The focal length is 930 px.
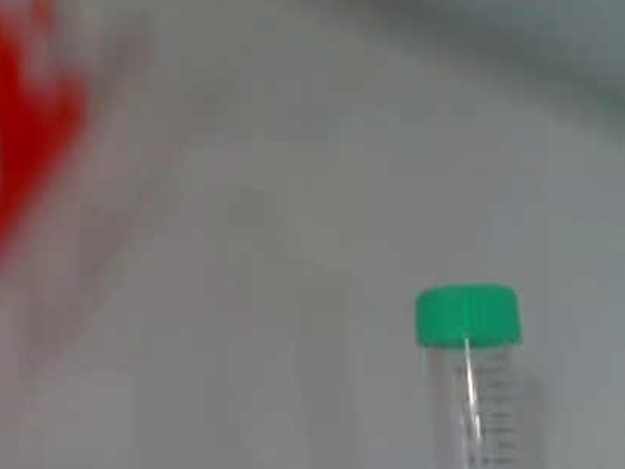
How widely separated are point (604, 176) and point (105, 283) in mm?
188

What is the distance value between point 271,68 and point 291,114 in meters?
0.023

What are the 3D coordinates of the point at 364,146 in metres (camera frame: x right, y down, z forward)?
(0.020, -0.033, 0.356)

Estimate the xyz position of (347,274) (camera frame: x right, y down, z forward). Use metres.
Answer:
(0.012, 0.014, 0.332)

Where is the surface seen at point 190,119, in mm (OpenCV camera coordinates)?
(-47, -44, 353)

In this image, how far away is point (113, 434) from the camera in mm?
306

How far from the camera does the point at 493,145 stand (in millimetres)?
360

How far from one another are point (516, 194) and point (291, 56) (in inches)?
4.03

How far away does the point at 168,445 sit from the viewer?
305 millimetres

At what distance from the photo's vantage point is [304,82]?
365 mm

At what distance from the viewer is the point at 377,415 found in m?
0.311

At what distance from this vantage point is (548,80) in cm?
37.7

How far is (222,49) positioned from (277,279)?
0.100 meters

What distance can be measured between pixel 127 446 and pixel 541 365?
14.0 cm

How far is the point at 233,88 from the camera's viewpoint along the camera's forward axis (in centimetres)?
36.0

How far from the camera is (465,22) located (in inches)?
15.23

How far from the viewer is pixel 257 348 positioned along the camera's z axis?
12.59 inches
